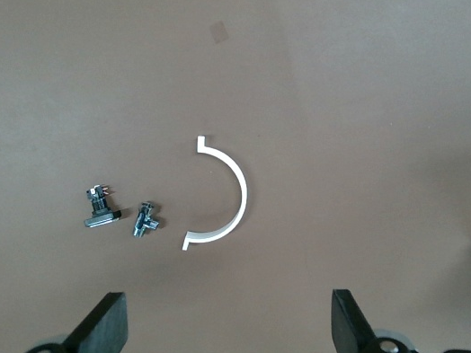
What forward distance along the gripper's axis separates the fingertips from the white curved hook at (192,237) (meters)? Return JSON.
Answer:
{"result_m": 0.427}
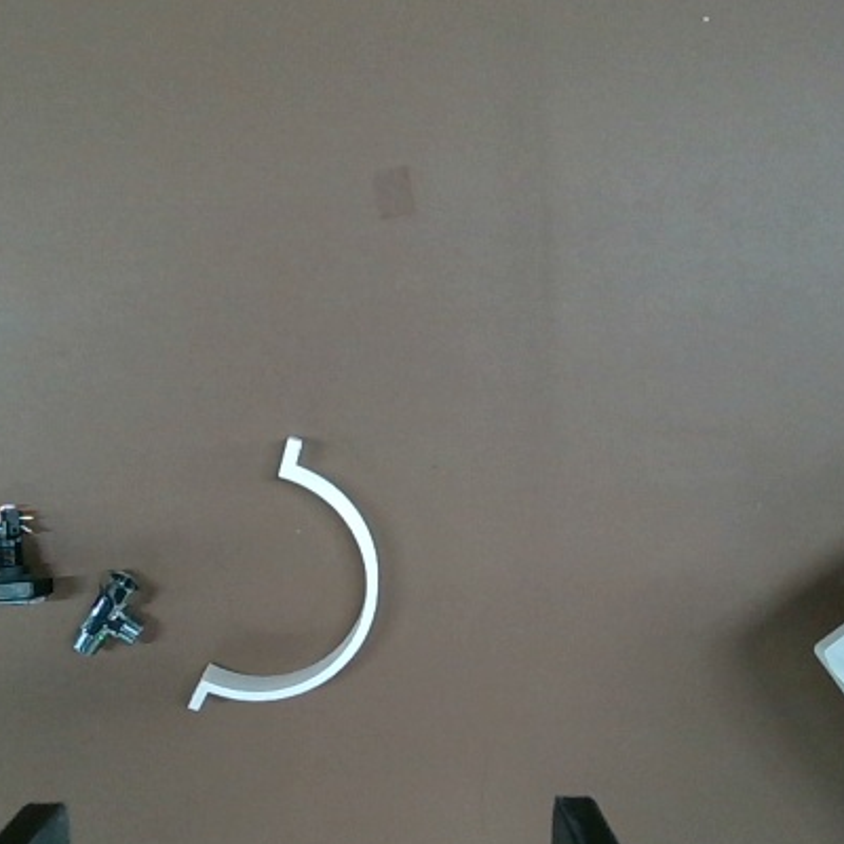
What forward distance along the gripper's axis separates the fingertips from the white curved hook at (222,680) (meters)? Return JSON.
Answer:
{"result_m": 0.389}
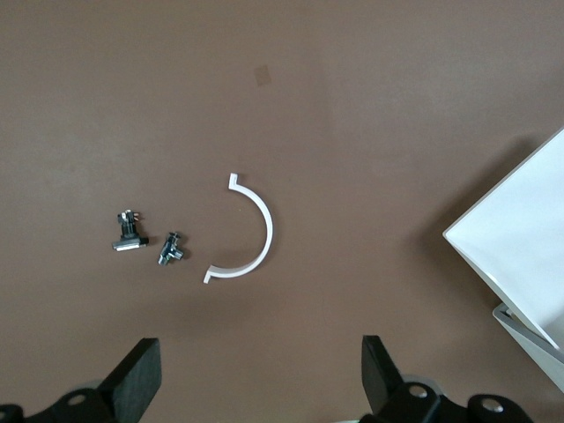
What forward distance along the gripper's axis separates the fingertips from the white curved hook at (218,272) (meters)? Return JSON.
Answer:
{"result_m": 0.426}
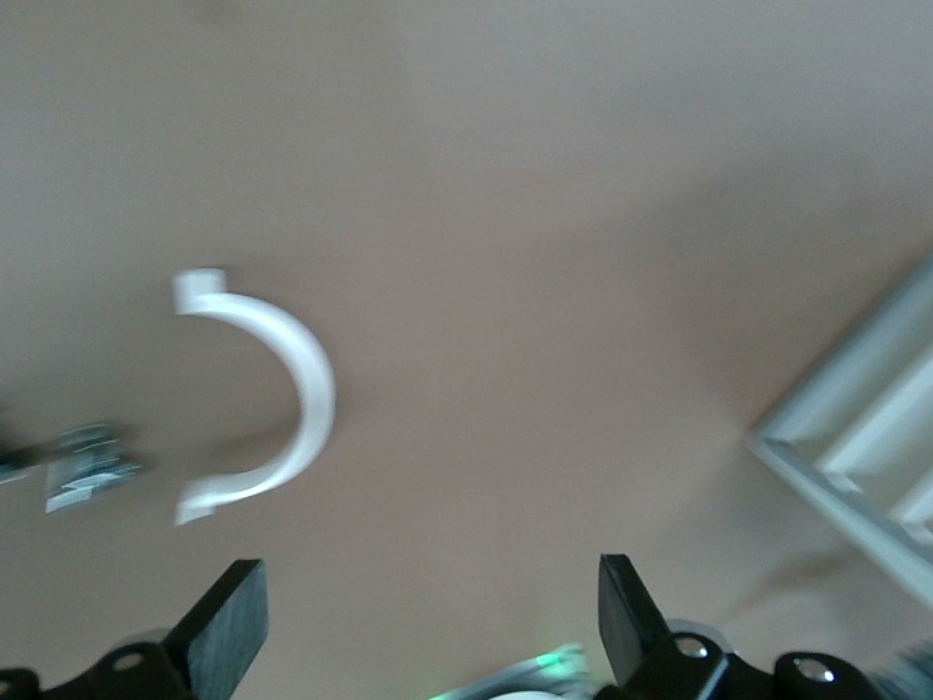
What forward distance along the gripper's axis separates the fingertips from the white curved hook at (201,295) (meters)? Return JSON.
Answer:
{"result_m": 0.233}
